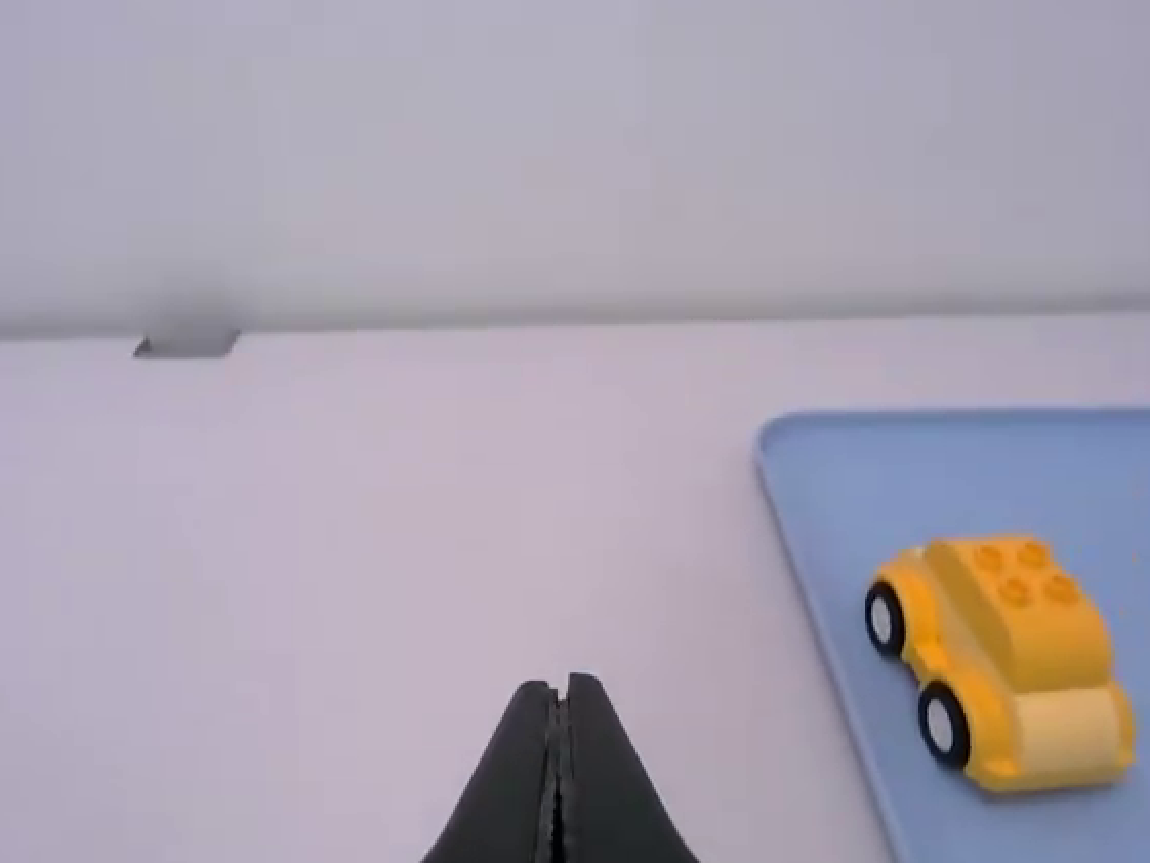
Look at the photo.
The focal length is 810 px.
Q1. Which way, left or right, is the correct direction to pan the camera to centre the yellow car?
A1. right

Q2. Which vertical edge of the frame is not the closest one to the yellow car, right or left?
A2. left

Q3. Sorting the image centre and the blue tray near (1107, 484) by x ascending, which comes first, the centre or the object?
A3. the centre

